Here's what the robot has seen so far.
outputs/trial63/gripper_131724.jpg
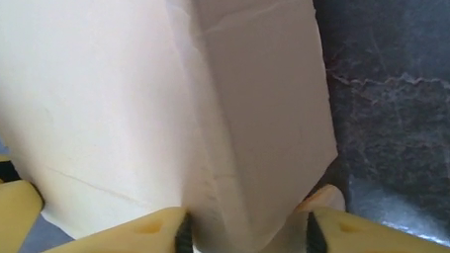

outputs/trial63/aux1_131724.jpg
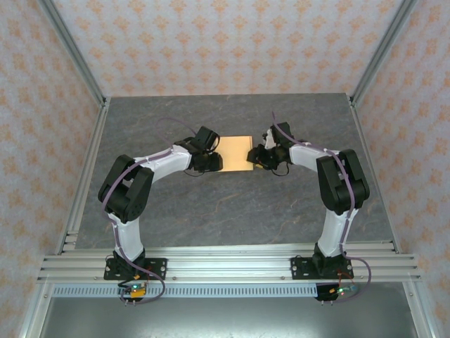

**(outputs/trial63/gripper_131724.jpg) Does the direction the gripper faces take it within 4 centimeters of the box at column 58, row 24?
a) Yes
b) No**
b) No

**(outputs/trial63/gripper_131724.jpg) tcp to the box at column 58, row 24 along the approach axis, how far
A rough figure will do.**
3 centimeters

